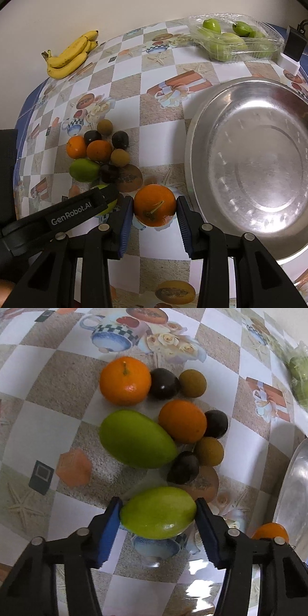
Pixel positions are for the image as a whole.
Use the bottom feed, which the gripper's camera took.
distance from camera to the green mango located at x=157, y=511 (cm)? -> 10.0 cm, roughly.
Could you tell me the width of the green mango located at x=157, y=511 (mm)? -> My estimate is 51 mm.
